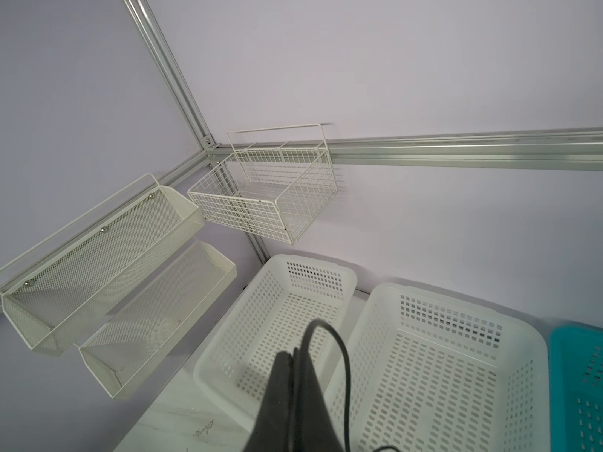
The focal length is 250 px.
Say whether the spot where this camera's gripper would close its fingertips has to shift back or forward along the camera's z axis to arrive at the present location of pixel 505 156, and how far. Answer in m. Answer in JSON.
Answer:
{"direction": "forward", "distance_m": 0.208}

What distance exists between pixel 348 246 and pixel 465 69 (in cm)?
39.4

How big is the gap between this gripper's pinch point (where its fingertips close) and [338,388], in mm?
406

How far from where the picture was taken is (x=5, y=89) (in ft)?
1.266

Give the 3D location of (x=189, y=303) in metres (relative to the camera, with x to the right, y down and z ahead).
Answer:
(-0.300, 0.193, 0.671)

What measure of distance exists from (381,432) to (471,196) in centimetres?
39.7

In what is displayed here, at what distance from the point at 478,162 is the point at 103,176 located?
2.162 feet

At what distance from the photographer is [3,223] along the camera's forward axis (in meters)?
0.411

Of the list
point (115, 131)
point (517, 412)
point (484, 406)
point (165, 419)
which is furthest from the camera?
point (165, 419)

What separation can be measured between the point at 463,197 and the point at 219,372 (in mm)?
582

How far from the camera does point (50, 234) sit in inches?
18.10

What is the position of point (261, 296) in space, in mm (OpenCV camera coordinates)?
(-109, 174, 680)

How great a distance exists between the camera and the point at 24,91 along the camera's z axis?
1.317 feet

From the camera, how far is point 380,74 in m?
0.340

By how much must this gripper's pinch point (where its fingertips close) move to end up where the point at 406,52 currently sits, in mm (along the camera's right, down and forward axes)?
(133, -246, 215)

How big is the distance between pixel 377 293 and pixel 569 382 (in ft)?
0.993

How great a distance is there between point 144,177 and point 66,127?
6.13 inches

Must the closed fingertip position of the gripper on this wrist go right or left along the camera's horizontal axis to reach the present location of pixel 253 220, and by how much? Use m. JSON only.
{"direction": "left", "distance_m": 0.078}

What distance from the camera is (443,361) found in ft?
1.665

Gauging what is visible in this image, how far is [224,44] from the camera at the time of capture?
1.474ft

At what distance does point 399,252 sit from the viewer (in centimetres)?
53.2

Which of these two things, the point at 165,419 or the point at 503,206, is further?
the point at 165,419

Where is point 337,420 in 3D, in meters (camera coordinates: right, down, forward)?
(0.058, 0.301, 0.434)

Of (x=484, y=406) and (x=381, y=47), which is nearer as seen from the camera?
(x=381, y=47)

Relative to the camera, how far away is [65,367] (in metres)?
0.510

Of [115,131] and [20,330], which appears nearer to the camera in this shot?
[20,330]

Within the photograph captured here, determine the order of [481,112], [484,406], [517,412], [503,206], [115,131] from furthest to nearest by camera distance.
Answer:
[115,131]
[484,406]
[517,412]
[503,206]
[481,112]
